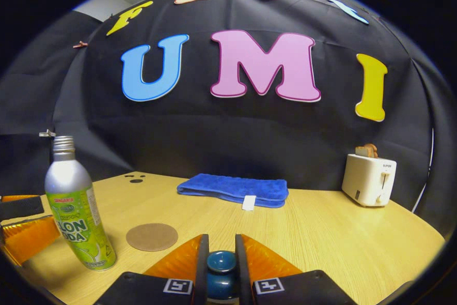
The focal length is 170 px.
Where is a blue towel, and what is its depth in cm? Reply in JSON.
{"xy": [230, 188], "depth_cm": 53.1}
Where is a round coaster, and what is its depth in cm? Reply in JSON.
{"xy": [154, 236], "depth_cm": 26.0}
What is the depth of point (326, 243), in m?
0.232
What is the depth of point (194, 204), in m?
0.437
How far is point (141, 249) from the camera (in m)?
0.212
